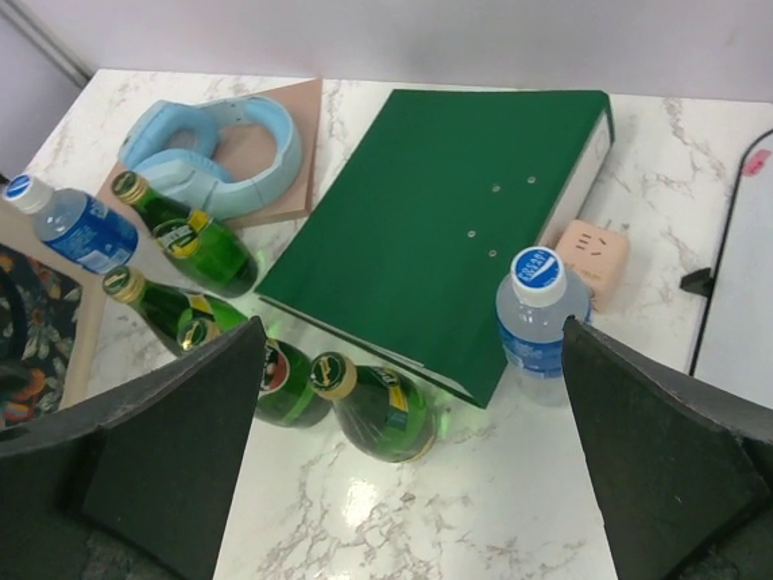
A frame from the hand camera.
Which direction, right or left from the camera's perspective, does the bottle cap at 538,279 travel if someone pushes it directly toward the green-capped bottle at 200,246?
left

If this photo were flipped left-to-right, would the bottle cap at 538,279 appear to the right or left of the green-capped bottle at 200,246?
left

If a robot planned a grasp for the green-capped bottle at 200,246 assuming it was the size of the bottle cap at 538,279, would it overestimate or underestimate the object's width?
underestimate

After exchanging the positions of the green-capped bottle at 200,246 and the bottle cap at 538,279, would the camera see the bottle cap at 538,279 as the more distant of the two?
yes

